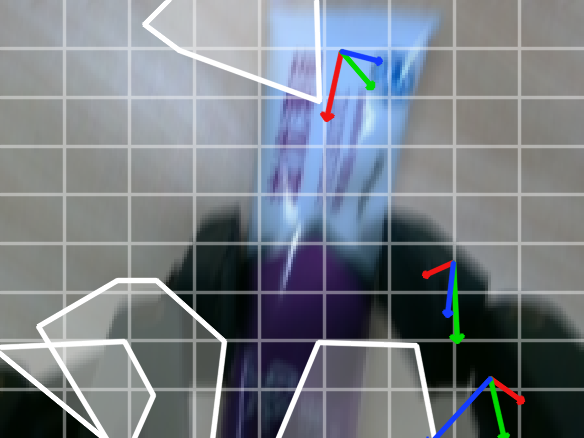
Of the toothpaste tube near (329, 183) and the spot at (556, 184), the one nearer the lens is the toothpaste tube near (329, 183).
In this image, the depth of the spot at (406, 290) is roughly 3.2 in.
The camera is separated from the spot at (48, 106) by 4.3 in.
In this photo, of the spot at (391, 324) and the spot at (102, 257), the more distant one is the spot at (102, 257).
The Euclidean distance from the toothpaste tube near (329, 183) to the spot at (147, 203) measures 2.1 in.
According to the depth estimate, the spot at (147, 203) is 4.3 in from the camera.
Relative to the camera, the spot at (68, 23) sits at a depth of 4.4 in.
